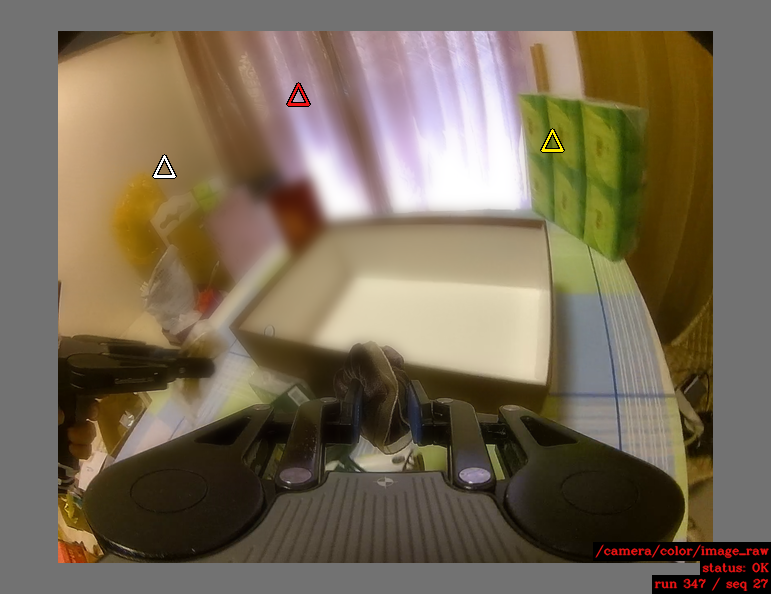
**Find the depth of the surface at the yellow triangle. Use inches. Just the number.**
17

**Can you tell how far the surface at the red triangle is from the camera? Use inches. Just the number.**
49

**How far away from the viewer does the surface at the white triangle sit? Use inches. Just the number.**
54

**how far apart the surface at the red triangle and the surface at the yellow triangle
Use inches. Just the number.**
55

